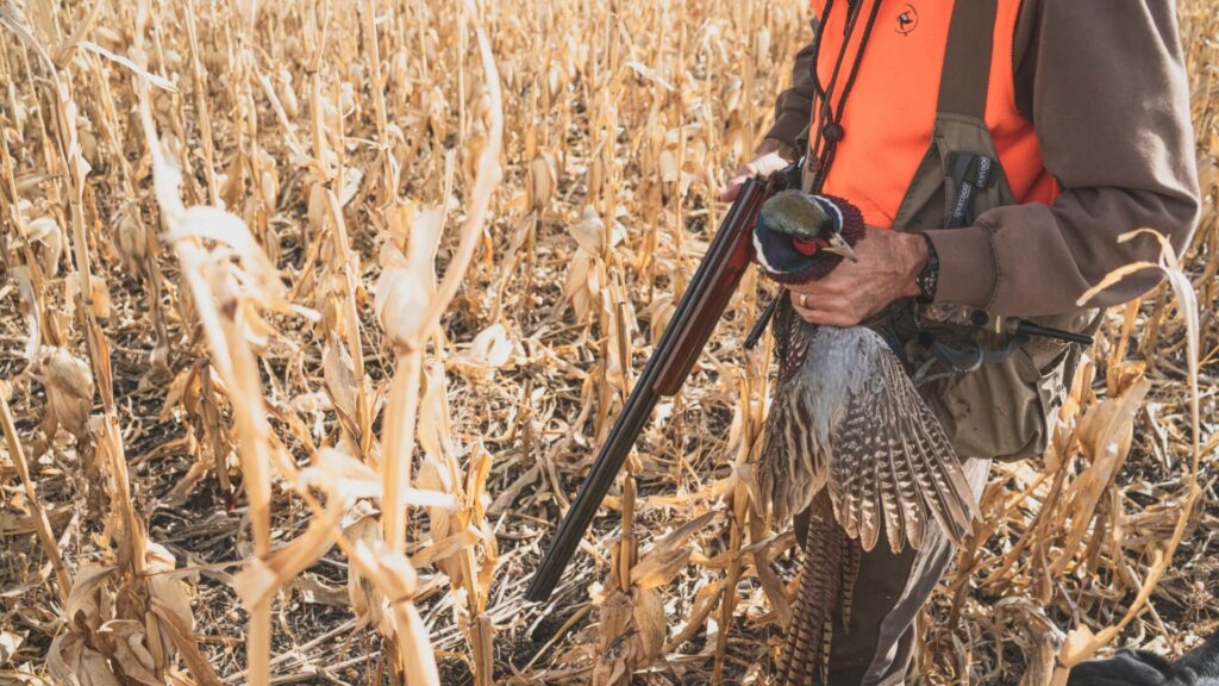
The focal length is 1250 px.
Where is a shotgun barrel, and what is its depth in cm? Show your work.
Pixel: (661, 373)
Edges: (533, 599), (777, 175)
Span in the image = √((777 − 533)² + (599 − 175)²) = 489 px
True span ≈ 54.0 cm
Distance = focal length × true span ÷ span in the image = 1250 × 54.0 ÷ 489 = 138.0 cm
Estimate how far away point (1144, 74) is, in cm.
107.6
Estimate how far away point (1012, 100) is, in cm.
114.2
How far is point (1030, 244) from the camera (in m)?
1.12
